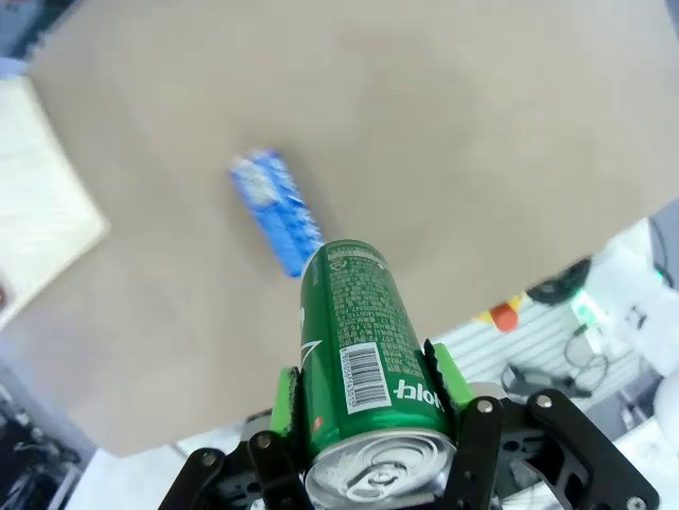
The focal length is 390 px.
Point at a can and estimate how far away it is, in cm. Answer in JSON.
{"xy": [380, 445], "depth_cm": 9.9}
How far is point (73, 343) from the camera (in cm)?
50.8
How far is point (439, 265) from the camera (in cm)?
45.6
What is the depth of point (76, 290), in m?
0.47
